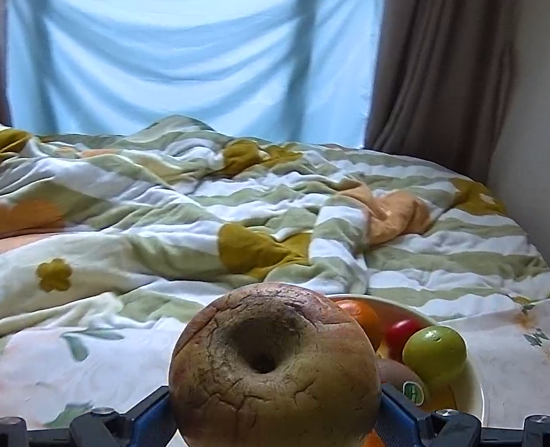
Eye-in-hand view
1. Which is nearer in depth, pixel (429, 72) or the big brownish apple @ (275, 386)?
The big brownish apple @ (275, 386)
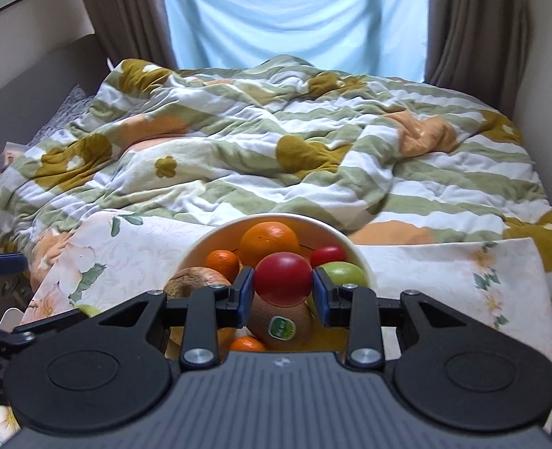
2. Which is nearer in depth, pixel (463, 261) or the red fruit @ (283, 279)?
The red fruit @ (283, 279)
